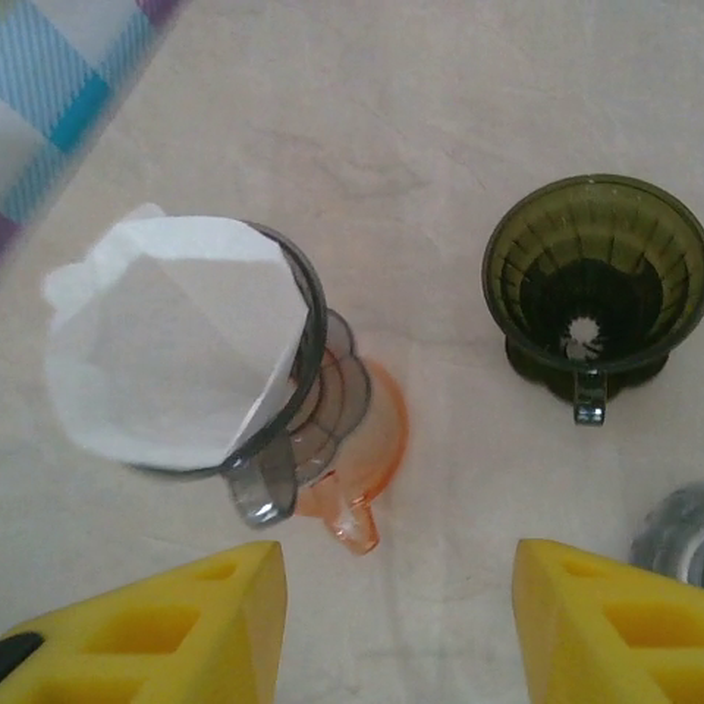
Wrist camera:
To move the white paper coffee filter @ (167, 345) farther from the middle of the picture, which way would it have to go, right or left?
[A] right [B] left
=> B
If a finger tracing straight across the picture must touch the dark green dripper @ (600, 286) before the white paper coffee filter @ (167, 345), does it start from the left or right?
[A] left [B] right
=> B
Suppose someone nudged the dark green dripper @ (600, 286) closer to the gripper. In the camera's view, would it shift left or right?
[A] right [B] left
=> B
